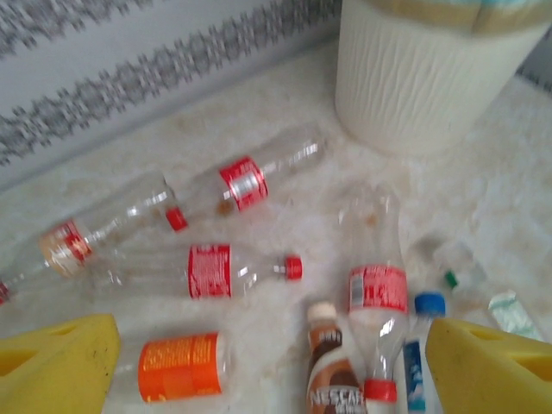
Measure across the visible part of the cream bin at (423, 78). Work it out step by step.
True span ≈ 21.4 cm
Edges: (336, 77), (510, 77)
Span in pixels = 510 - 336 = 174 px
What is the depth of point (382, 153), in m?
0.516
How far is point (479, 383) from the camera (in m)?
0.073
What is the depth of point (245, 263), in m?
0.390
